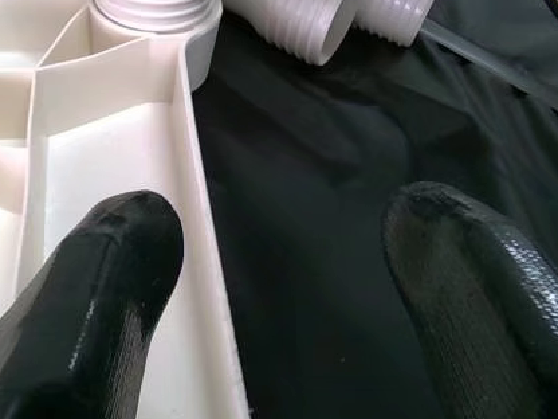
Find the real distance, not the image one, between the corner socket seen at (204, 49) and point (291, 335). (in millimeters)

133 mm

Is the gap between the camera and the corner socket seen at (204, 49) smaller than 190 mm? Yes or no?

No

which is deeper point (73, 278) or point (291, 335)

Point (291, 335)

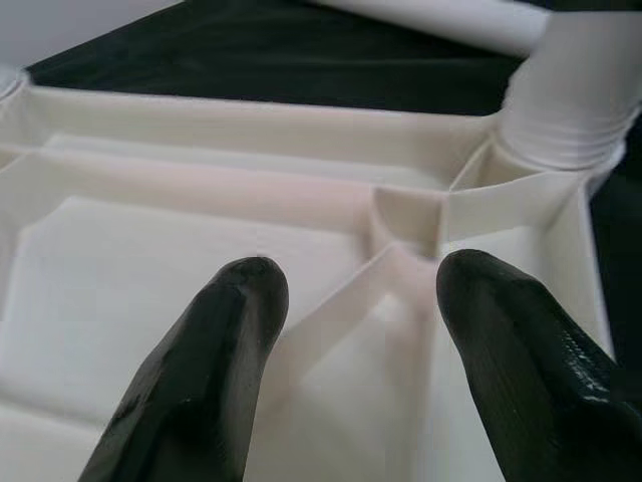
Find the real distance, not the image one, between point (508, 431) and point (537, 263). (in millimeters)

123 mm

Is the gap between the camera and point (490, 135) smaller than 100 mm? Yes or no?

No

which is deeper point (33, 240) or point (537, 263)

Point (33, 240)

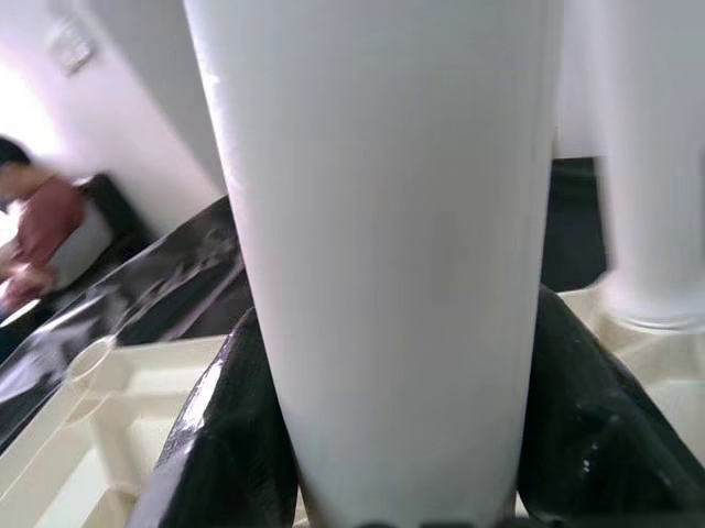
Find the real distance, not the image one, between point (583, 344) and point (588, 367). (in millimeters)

5 mm

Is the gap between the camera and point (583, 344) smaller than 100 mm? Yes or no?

Yes

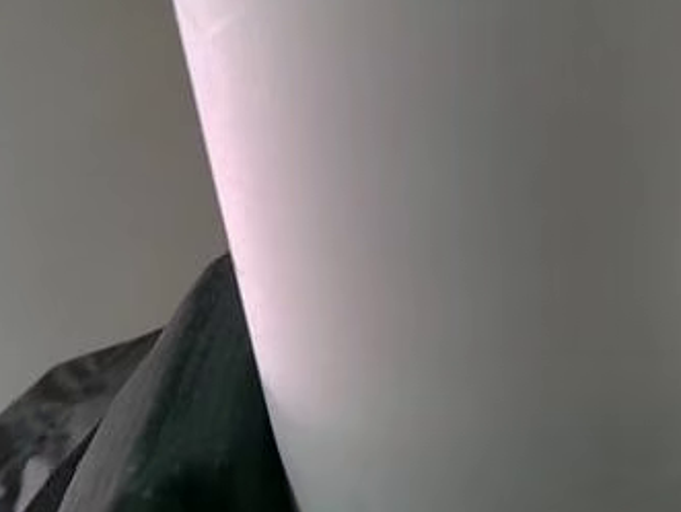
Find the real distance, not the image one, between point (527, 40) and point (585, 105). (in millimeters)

6 mm

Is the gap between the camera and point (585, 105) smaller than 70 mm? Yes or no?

Yes

